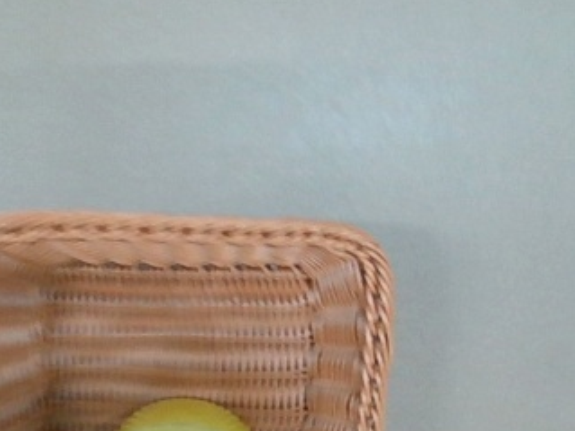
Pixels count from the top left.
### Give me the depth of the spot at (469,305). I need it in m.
0.456 metres.

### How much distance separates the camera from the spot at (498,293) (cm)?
Around 45.7 centimetres.

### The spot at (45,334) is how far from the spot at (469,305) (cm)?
Roughly 27.3 centimetres in a straight line.

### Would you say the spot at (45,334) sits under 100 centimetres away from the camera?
Yes.

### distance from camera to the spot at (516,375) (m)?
Looks like 0.461 metres.

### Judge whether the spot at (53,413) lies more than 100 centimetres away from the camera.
No.

